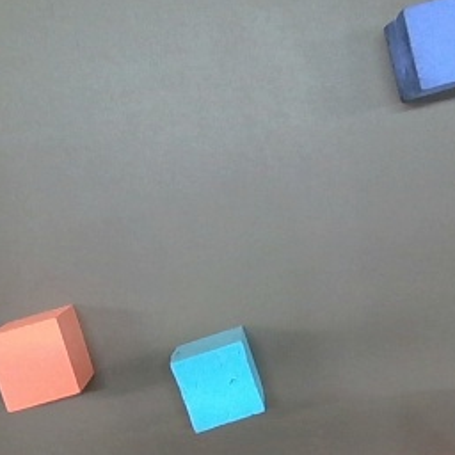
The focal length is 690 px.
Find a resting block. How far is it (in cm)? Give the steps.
Pixel: (441, 39)
Endpoints: (430, 2), (454, 87)
Size in pixels = √((454 - 430)² + (87 - 2)²) = 88 px
Real size ≈ 6.1 cm
Depth = focal length · real size / size in pixels = 690 · 6.1 / 88 = 47.8 cm
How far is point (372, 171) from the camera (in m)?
0.558
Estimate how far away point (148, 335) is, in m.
0.581
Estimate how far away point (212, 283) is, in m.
0.573
